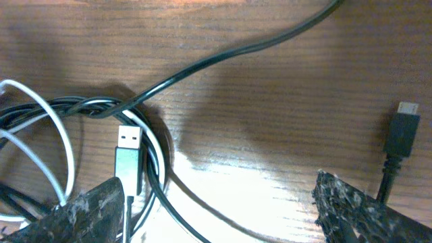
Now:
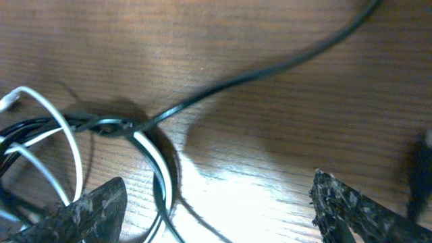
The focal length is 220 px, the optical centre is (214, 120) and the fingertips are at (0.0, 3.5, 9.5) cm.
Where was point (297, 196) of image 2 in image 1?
[286, 183]
